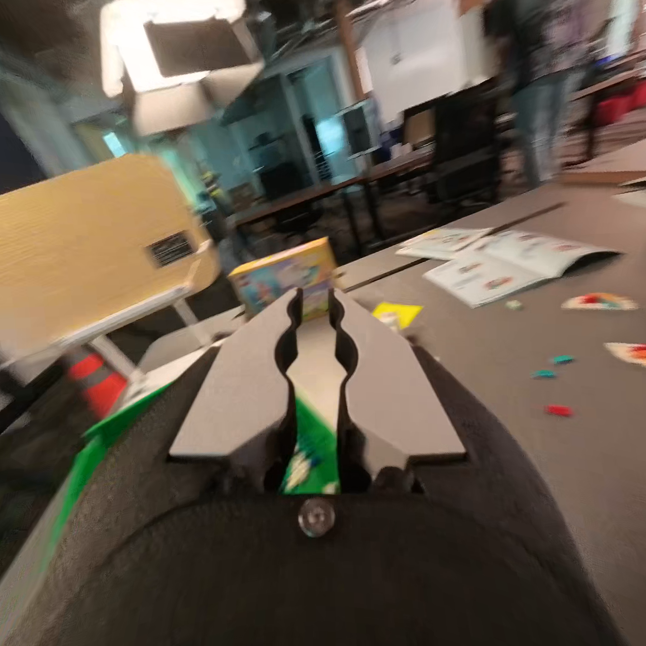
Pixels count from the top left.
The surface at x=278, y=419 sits 7 centimetres from the camera.
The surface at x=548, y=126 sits 215 centimetres from the camera.
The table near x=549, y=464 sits 25 centimetres from the camera.
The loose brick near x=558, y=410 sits 28 centimetres from the camera.
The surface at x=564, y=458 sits 25 centimetres from the camera.
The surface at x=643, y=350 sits 30 centimetres from the camera.
